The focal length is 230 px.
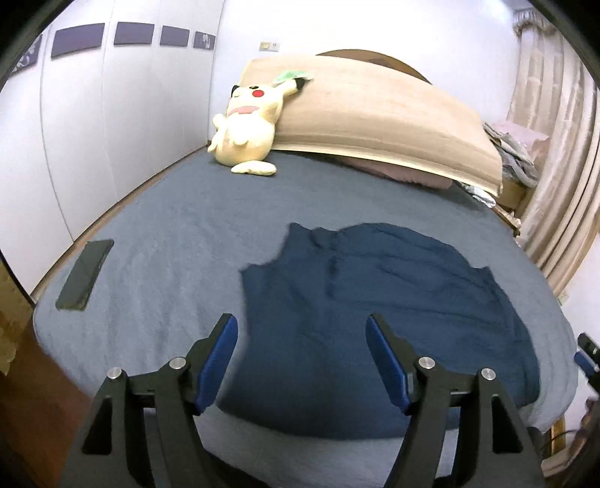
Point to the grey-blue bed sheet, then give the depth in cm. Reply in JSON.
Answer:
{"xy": [180, 233], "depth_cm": 35.5}

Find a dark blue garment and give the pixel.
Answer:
(356, 288)

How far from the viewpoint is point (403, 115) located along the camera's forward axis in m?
0.60

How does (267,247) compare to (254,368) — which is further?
(267,247)

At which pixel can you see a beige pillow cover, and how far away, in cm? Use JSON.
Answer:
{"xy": [375, 116], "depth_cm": 60.6}

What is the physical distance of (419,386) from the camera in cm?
6.4

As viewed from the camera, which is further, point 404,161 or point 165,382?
point 404,161

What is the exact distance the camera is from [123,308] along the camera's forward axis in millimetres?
228

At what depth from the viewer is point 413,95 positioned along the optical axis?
61.8 cm

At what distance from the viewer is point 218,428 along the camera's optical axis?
162 mm

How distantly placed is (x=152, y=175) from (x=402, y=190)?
153.7 centimetres

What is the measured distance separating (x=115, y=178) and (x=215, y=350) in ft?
4.73

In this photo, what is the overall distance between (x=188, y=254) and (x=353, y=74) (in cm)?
81.7

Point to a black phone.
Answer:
(85, 275)

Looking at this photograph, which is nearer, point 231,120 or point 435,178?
point 231,120

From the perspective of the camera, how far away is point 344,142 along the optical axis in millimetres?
671

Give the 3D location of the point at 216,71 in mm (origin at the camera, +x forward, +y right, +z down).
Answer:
(1395, -709, -1556)

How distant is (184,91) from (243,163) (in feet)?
4.58

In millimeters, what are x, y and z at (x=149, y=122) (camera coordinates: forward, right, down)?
(1066, -970, -856)

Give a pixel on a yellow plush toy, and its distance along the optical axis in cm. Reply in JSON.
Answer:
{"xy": [244, 128], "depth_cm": 52.8}

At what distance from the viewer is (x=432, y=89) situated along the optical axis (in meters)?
0.65

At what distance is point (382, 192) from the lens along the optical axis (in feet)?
2.13
